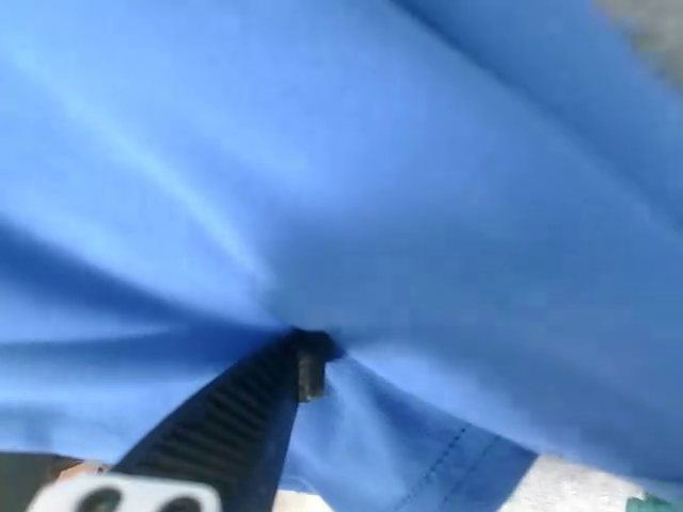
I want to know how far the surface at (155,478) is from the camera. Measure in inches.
3.0 in
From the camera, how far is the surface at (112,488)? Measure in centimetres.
7.1 cm
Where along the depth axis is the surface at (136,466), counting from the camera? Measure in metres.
0.079 m
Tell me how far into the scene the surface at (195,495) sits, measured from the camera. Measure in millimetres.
74 mm
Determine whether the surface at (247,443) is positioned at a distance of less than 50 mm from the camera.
Nope
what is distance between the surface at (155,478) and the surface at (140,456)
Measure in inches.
0.2 in
